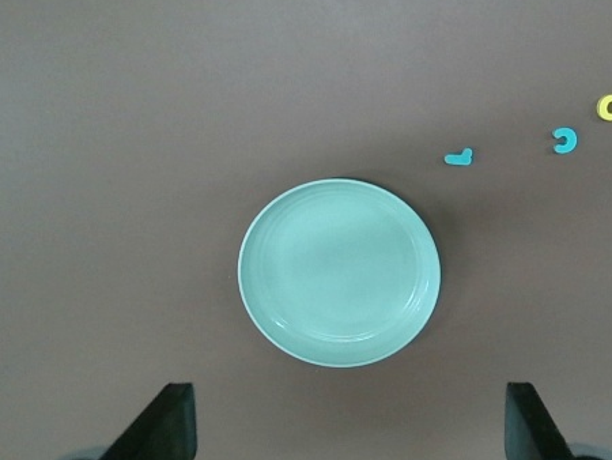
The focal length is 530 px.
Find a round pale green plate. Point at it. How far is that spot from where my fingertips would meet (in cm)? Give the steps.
Where the fingertips would meet: pixel (352, 394), depth ≈ 16.4 cm
Round pale green plate: pixel (340, 267), depth ≈ 53.7 cm
Forward = object depth - fingertip depth = 53.7 - 16.4 = 37.3 cm
Right of the fingertips ≈ -3.5 cm
Down from the fingertips ≈ 1.2 cm
Straight-line distance = sqrt(forward^2 + right^2 + down^2) = sqrt(37.3^2 + (-3.5)^2 + 1.2^2) = 37.5 cm
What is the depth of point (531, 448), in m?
0.12
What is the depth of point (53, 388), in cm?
57.5
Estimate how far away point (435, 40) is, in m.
0.49
